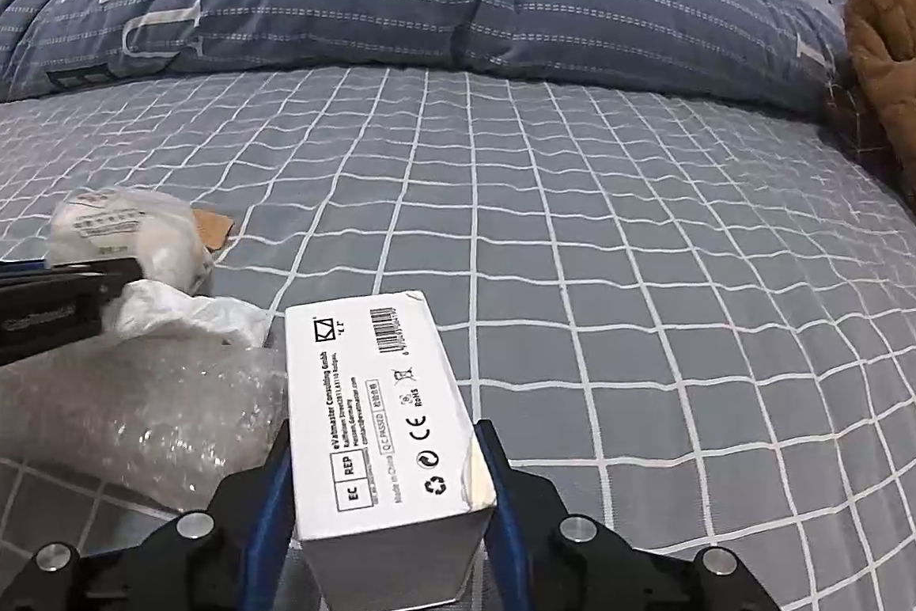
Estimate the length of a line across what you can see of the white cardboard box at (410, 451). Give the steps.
True span ≈ 3.9 cm
Edge pixels: (291, 466), (477, 444)
Span in pixels = √((477 − 291)² + (466 − 444)²) = 187 px
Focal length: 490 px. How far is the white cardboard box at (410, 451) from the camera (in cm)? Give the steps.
Depth = focal length × true span / span in pixels = 490 × 3.9 / 187 = 10.2 cm
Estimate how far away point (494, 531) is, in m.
0.085
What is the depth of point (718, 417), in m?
0.184
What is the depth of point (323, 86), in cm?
52.3
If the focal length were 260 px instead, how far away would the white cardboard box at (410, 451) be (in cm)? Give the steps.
Depth = focal length × true span / span in pixels = 260 × 3.9 / 187 = 5.4 cm
